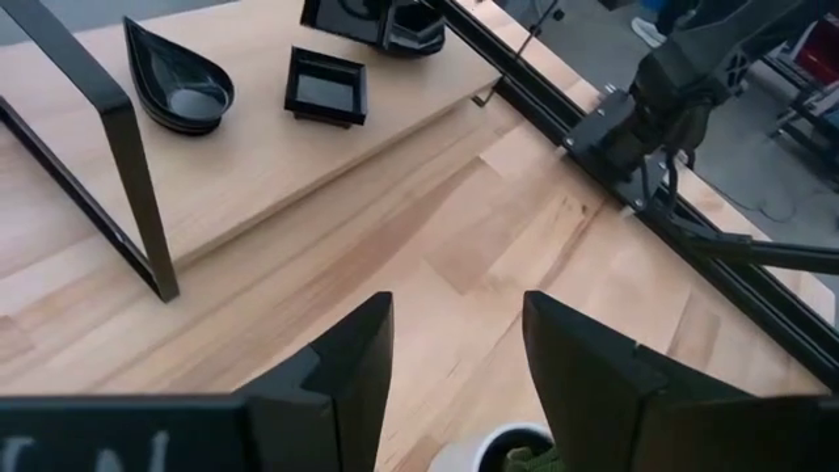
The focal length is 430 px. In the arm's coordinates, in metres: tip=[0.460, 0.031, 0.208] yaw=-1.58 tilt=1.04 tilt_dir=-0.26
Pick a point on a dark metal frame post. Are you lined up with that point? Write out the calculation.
Dark metal frame post: at (39, 24)
Going straight down, the gripper lands at: (307, 456)
Gap right in the image: about -0.139 m
Gap up in the image: about 0.091 m
Image right, in the arm's axes = (cos(yaw), sin(yaw)) = (cos(-1.58), sin(-1.58)) = (-0.009, -1.000)
Image up, in the arm's axes = (-sin(yaw), cos(yaw)) = (1.000, -0.009)
Move = gap right * image right + gap up * image up = -0.139 * (-0.009, -1.000) + 0.091 * (1.000, -0.009) = (0.092, 0.138) m
New position = tip + move = (0.460, 0.031) + (0.092, 0.138) = (0.552, 0.169) m
Distance to move = sqrt(0.092^2 + 0.138^2) = 0.166 m
Lined up (within 0.02 m)? 0.166 >= 0.02, so no
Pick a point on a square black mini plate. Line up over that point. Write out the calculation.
Square black mini plate: at (328, 79)
Going straight down, the gripper lands at: (307, 456)
Gap right in the image: about -0.042 m (measured parallel to the ground, though from here the point appears right of the landing spot)
Gap up in the image: about 0.269 m
Image right, in the arm's axes = (cos(yaw), sin(yaw)) = (cos(-1.58), sin(-1.58)) = (-0.009, -1.000)
Image up, in the arm's axes = (-sin(yaw), cos(yaw)) = (1.000, -0.009)
Move = gap right * image right + gap up * image up = -0.042 * (-0.009, -1.000) + 0.269 * (1.000, -0.009) = (0.269, 0.040) m
New position = tip + move = (0.460, 0.031) + (0.269, 0.040) = (0.729, 0.071) m
Distance to move = sqrt(0.269^2 + 0.040^2) = 0.272 m
Lined up before the move (within 0.02 m)? 0.272 >= 0.02, so no
